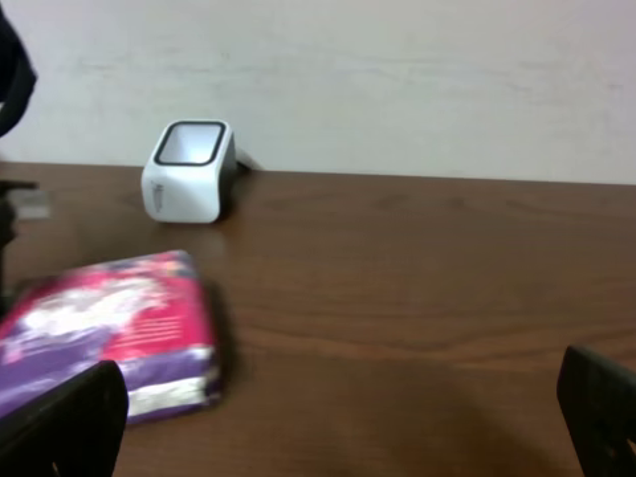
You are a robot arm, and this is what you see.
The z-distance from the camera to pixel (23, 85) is twenty-seven centimetres.
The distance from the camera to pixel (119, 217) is fifty-two centimetres.
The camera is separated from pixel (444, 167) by fifty-nine centimetres.
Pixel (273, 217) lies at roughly fifty-one centimetres from the camera.
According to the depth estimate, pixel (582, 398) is nine centimetres from the camera.
